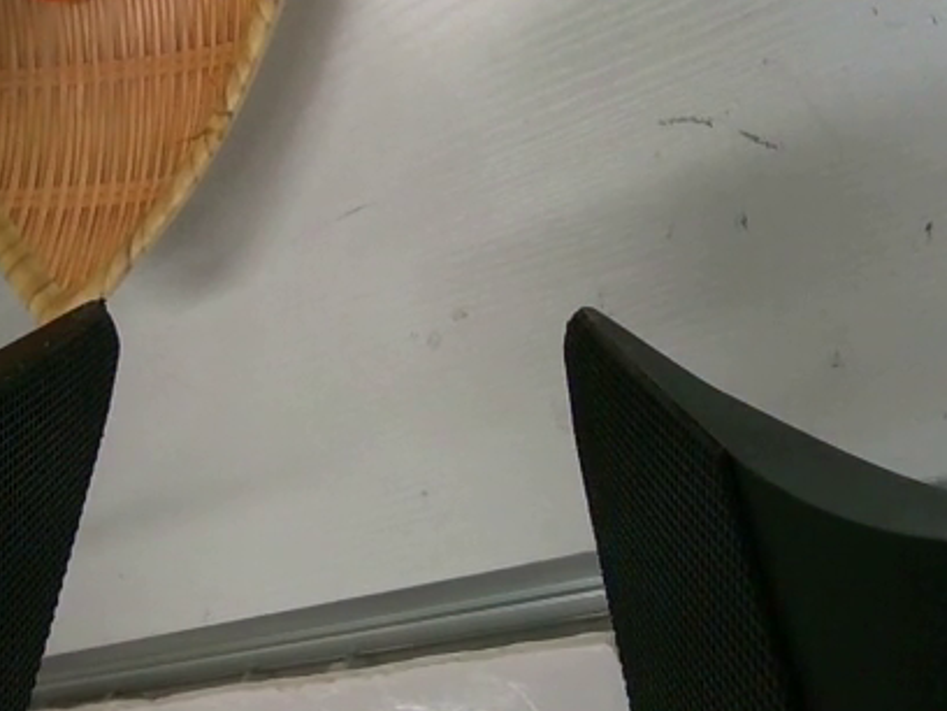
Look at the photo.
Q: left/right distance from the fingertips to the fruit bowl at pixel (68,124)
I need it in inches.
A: Left: 4.0 in
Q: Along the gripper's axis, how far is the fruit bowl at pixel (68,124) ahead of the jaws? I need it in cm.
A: Approx. 14.4 cm
